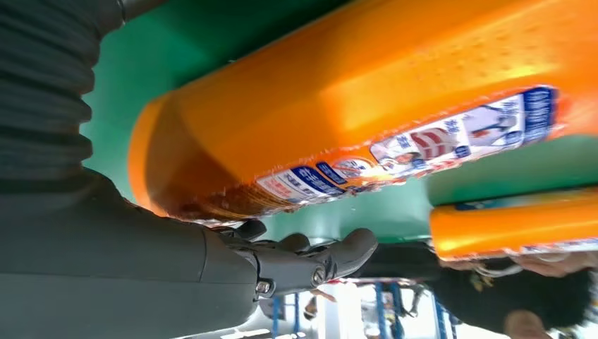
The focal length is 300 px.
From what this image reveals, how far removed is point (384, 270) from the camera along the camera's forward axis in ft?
2.981

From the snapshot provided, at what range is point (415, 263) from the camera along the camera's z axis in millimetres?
918

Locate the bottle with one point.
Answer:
(367, 92)
